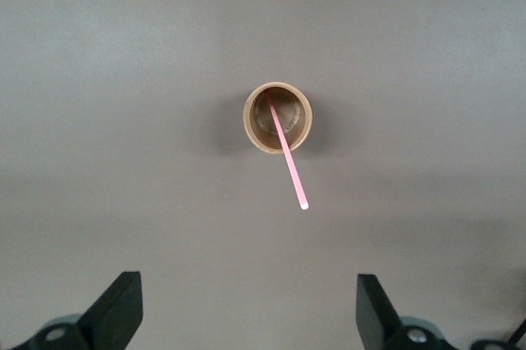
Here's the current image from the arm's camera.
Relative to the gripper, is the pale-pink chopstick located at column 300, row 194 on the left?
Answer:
no
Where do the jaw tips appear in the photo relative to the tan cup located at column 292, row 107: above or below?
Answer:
below
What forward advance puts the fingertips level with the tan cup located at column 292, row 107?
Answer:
approx. 37.7 centimetres
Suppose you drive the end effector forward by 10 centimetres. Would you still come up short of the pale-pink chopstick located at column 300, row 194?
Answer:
yes
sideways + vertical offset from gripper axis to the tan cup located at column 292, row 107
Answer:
right: 3.6 centimetres and up: 7.7 centimetres
